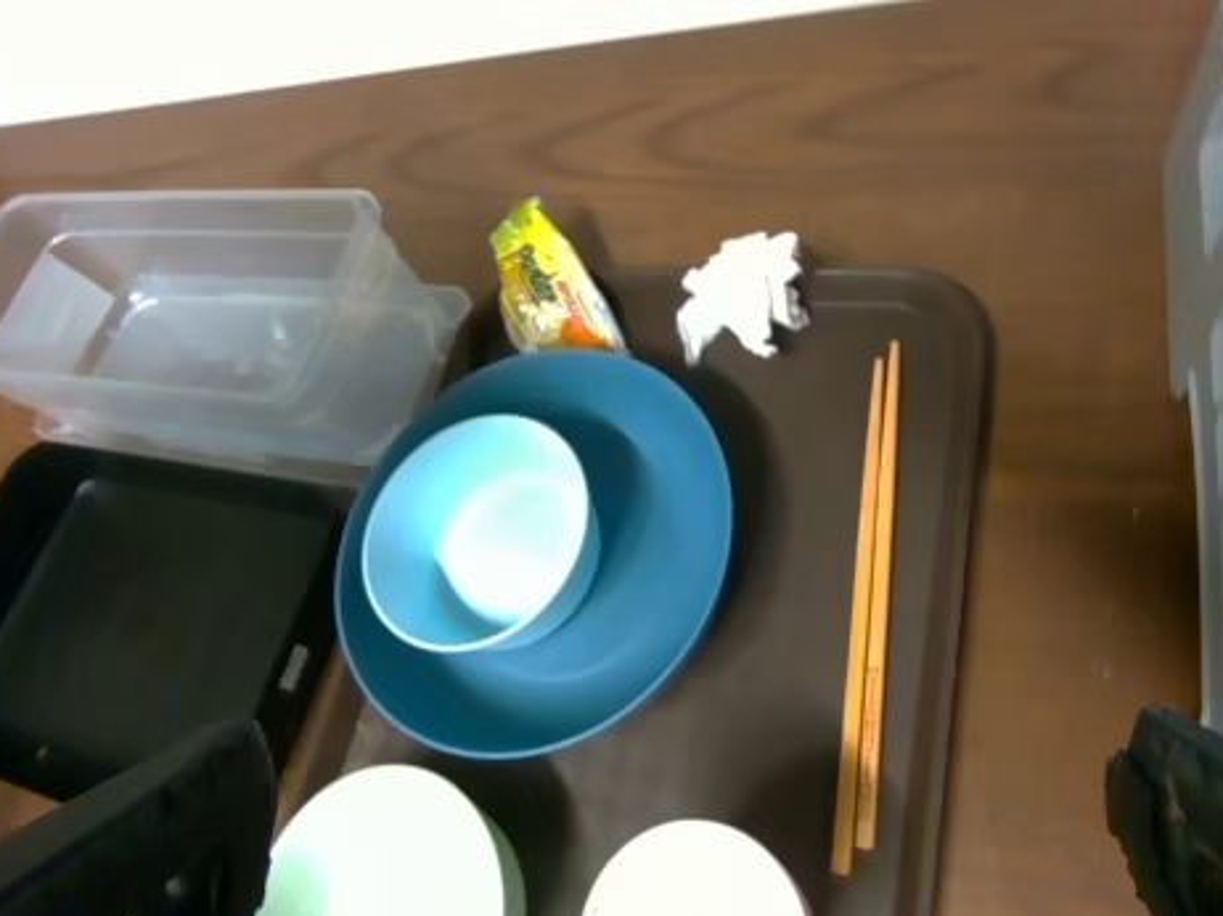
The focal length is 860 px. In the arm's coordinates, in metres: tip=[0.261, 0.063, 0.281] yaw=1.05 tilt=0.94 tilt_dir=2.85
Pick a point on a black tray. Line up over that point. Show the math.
Black tray: pixel (721, 755)
Going straight down, the gripper lands at: (901, 883)
Gap right in the image ≈ -0.072 m
Gap up in the image ≈ 0.052 m
Image right, in the arm's axes = (cos(yaw), sin(yaw)) = (cos(1.05), sin(1.05)) = (0.498, 0.867)
Image up, in the arm's axes = (-sin(yaw), cos(yaw)) = (-0.867, 0.498)
Move = gap right * image right + gap up * image up = -0.072 * (0.498, 0.867) + 0.052 * (-0.867, 0.498) = (-0.081, -0.037) m
Goal = tip + move = (0.261, 0.063) + (-0.081, -0.037) = (0.180, 0.026) m
Length of the move = sqrt((-0.081)^2 + (-0.037)^2) = 0.089 m
Lined up before moving (within 0.02 m)? 0.089 >= 0.02, so no
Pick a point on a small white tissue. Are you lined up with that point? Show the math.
Small white tissue: pixel (745, 300)
Going straight down, the gripper lands at: (901, 883)
Gap right in the image ≈ -0.047 m
Gap up in the image ≈ 0.274 m
Image right, in the arm's axes = (cos(yaw), sin(yaw)) = (cos(1.05), sin(1.05)) = (0.498, 0.867)
Image up, in the arm's axes = (-sin(yaw), cos(yaw)) = (-0.867, 0.498)
Move = gap right * image right + gap up * image up = -0.047 * (0.498, 0.867) + 0.274 * (-0.867, 0.498) = (-0.261, 0.096) m
Goal = tip + move = (0.261, 0.063) + (-0.261, 0.096) = (0.000, 0.159) m
Length of the move = sqrt((-0.261)^2 + 0.096^2) = 0.278 m
Lined up (within 0.02 m)? 0.278 >= 0.02, so no
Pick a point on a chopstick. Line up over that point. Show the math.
Chopstick: pixel (874, 424)
Going straight down, the gripper lands at: (901, 883)
Gap right in the image ≈ 0.009 m (measured parallel to the ground, though from here the point appears left of the landing spot)
Gap up in the image ≈ 0.205 m
Image right, in the arm's axes = (cos(yaw), sin(yaw)) = (cos(1.05), sin(1.05)) = (0.498, 0.867)
Image up, in the arm's axes = (-sin(yaw), cos(yaw)) = (-0.867, 0.498)
Move = gap right * image right + gap up * image up = 0.009 * (0.498, 0.867) + 0.205 * (-0.867, 0.498) = (-0.173, 0.110) m
Goal = tip + move = (0.261, 0.063) + (-0.173, 0.110) = (0.088, 0.173) m
Length of the move = sqrt((-0.173)^2 + 0.110^2) = 0.205 m
Lined up before moving (within 0.02 m)? 0.205 >= 0.02, so no
